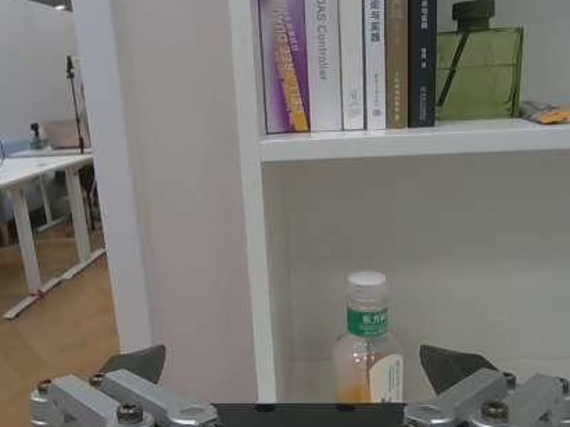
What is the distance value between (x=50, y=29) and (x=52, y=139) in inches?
59.71

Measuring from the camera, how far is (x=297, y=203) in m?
0.74

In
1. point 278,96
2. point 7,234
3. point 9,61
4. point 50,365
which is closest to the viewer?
point 278,96

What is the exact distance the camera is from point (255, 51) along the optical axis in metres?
0.48

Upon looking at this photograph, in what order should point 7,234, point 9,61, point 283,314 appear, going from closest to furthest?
point 283,314 → point 7,234 → point 9,61

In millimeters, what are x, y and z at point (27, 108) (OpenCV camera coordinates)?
(-2320, -942, 4853)

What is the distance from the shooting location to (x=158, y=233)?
769mm

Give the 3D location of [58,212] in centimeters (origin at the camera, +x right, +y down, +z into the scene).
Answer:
(-195.1, -0.5, 465.0)

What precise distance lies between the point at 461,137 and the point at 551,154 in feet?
0.96

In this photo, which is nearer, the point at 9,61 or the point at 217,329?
the point at 217,329

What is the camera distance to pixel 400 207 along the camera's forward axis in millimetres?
730

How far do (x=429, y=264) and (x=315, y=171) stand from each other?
0.20 meters

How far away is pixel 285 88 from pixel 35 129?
4.38 meters

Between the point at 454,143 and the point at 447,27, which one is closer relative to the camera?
the point at 454,143

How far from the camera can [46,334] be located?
8.539ft

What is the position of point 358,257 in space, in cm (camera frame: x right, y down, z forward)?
(10.0, 6.0, 75.1)

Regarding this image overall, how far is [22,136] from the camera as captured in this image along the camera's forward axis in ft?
15.62

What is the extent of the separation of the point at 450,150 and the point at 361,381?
239 millimetres

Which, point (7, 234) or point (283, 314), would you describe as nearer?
point (283, 314)

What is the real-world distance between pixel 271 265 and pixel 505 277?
368 millimetres

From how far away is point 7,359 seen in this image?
2374mm

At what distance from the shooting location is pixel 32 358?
2378 millimetres

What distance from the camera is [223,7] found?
690 millimetres
